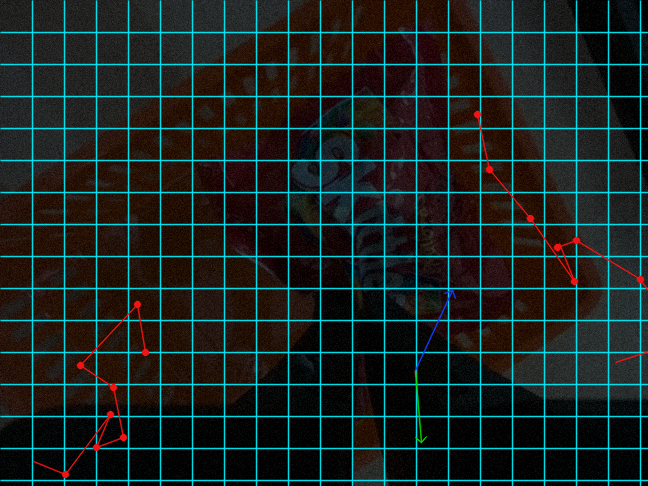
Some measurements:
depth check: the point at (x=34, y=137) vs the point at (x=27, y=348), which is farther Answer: the point at (x=34, y=137)
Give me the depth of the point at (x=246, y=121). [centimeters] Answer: 14.3 centimeters
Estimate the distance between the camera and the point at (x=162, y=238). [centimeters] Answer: 16.1 centimeters
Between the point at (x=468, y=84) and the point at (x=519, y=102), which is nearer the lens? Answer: the point at (x=468, y=84)
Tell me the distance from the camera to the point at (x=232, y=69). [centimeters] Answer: 10.6 centimeters
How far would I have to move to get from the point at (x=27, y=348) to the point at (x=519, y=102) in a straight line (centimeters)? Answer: 19.0 centimeters
